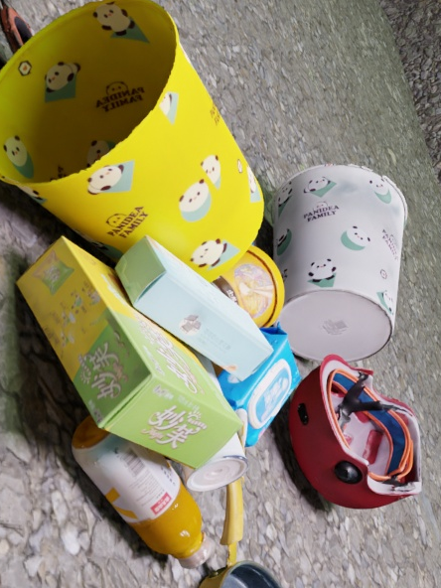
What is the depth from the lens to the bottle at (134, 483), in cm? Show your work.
Edges: (87, 416), (205, 562)
Real size parallel to the image plane ~ 18.4 cm
Apparent size = sqrt((205 - 87)**2 + (562 - 416)**2) = 188 px
Focal length ~ 910 px
Distance from the camera = focal length * real size / apparent size = 910 * 18.4 / 188 = 89.1 cm
